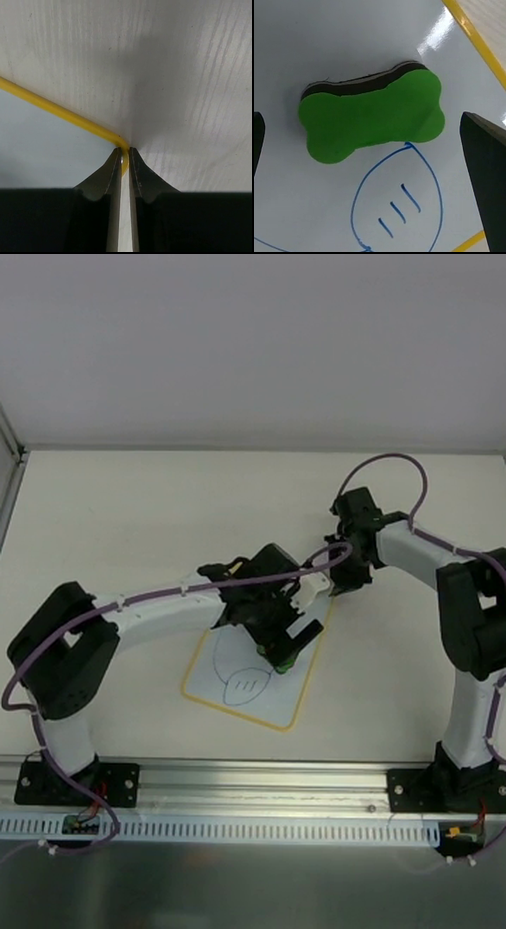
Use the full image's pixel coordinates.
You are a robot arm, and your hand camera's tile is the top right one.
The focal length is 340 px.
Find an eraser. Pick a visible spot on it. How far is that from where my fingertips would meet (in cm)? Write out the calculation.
Where the fingertips would meet: pixel (361, 120), depth ≈ 14.9 cm
Eraser: pixel (371, 112), depth ≈ 17.4 cm
Forward = object depth - fingertip depth = 17.4 - 14.9 = 2.5 cm
Right of the fingertips ≈ 0.5 cm
Down from the fingertips ≈ -0.1 cm
Straight-line distance = sqrt(forward^2 + right^2 + down^2) = sqrt(2.5^2 + 0.5^2 + (-0.1)^2) = 2.6 cm
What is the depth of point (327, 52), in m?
0.18
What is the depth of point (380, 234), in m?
0.22
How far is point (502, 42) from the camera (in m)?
0.18
